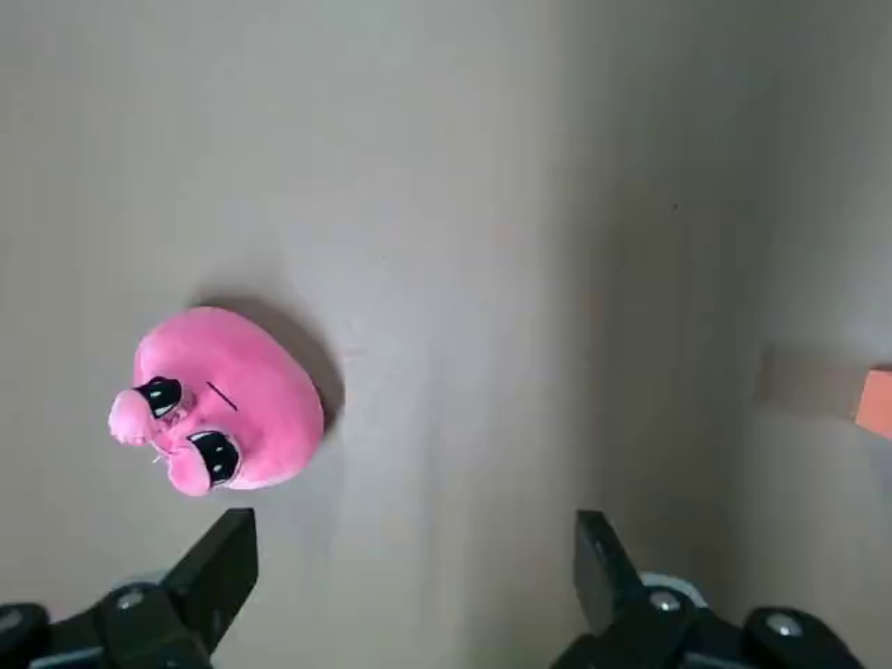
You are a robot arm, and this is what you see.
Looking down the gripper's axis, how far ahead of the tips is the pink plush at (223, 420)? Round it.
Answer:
31 centimeters
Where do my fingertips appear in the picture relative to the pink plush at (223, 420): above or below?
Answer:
below
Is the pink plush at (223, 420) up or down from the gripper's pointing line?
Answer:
down
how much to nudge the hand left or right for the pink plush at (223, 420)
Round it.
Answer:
left: 19 centimeters
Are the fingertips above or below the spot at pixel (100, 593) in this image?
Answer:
above
